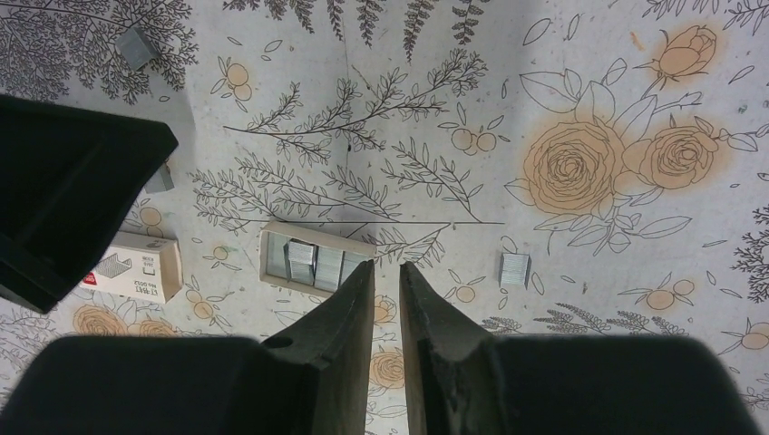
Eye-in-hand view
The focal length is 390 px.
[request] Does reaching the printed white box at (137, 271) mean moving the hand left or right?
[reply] left
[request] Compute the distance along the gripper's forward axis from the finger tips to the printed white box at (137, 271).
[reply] 3 cm
